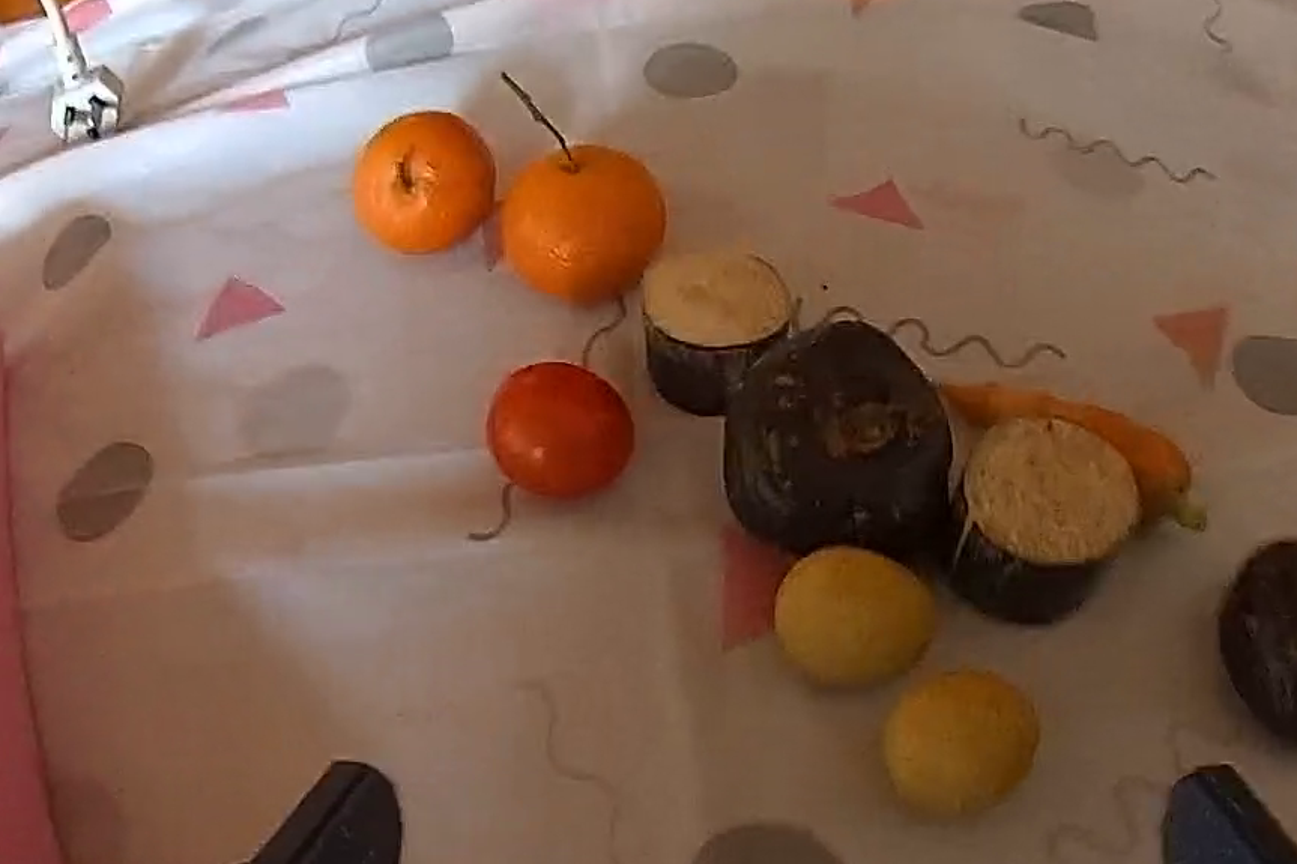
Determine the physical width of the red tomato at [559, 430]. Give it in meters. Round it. approx. 0.03 m
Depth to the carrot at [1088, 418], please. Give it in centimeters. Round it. approx. 19 cm
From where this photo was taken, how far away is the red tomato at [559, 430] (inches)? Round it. approx. 7 in
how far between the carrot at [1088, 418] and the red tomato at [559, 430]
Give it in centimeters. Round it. approx. 11 cm
